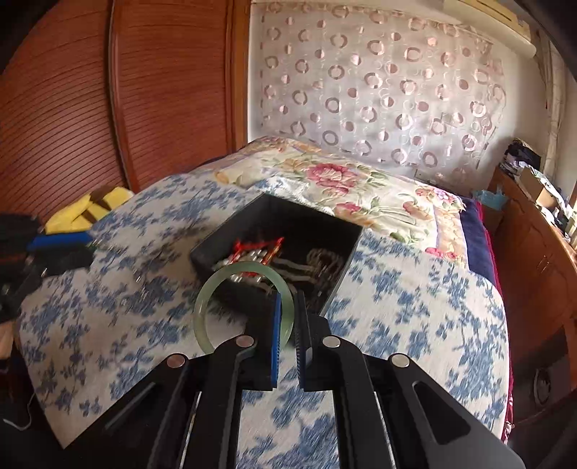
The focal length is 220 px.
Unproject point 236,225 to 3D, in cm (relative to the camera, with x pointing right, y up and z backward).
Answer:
(-5.6, 2.0, -24.0)

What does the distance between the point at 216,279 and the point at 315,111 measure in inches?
81.78

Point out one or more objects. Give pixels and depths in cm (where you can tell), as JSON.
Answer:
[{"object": "pale green jade bangle", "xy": [206, 299]}, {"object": "black open box", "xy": [231, 303], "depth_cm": 20.0}]

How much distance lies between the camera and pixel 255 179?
988mm

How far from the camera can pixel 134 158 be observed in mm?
728

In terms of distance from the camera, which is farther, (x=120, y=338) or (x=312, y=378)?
(x=120, y=338)

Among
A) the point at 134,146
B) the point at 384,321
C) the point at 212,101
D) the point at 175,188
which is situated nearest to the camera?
the point at 384,321

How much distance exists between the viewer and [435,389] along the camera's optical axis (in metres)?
0.049

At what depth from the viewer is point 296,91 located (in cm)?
171.9

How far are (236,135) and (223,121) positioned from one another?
168 mm

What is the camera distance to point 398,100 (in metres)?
1.397

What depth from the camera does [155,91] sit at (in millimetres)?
661

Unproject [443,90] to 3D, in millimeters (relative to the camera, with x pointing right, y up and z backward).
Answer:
(1265, 1238, -1128)

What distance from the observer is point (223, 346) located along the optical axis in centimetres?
7.4

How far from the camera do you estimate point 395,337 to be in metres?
0.190

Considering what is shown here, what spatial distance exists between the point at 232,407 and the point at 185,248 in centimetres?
25.5

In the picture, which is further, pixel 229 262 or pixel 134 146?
pixel 134 146

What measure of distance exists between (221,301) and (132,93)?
0.926 m
